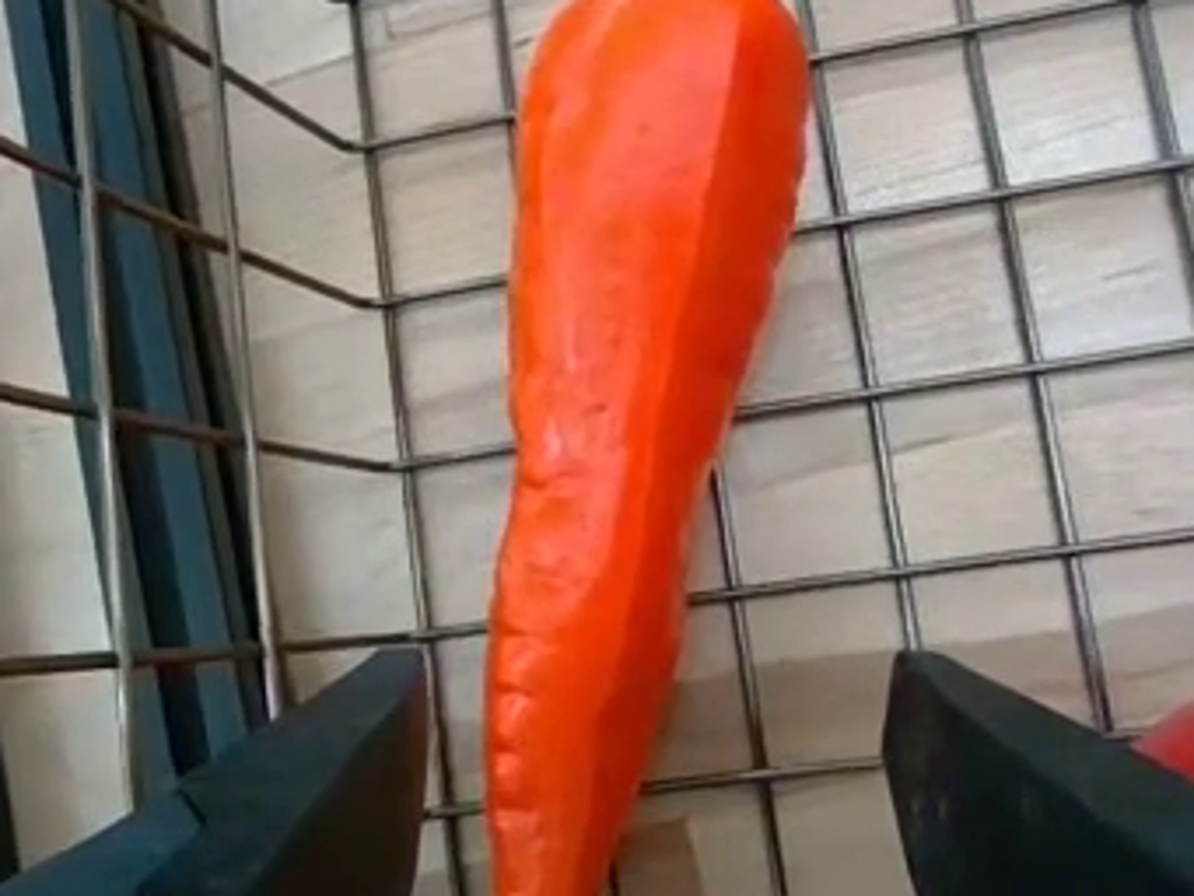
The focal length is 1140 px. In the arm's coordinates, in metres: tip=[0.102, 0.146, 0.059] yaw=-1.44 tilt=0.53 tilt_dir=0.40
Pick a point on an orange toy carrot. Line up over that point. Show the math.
Orange toy carrot: pixel (618, 428)
Going straight down, the gripper lands at: (646, 704)
Error right in the picture: about -0.003 m
Error up in the picture: about 0.034 m
Picture right, in the arm's axes = (cos(yaw), sin(yaw)) = (cos(-1.44), sin(-1.44)) = (0.130, -0.991)
Picture up, in the arm's axes = (-sin(yaw), cos(yaw)) = (0.991, 0.130)
Move = error right * picture right + error up * picture up = -0.003 * (0.130, -0.991) + 0.034 * (0.991, 0.130) = (0.033, 0.007) m
Goal = tip + move = (0.102, 0.146) + (0.033, 0.007) = (0.135, 0.153) m
Length of the move = sqrt(0.033^2 + 0.007^2) = 0.034 m
Lined up to begin with (within 0.02 m)? 0.034 >= 0.02, so no
